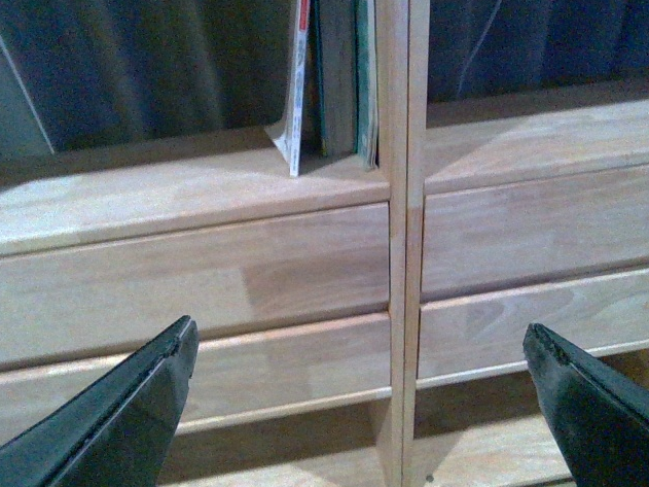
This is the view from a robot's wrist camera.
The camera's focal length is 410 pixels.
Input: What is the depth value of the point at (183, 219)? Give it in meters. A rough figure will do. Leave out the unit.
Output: 0.41
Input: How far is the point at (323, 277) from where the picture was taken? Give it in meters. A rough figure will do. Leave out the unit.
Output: 0.47
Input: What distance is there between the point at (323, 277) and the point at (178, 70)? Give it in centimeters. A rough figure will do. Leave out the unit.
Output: 45
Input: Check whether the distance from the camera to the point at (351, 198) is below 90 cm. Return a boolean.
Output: true
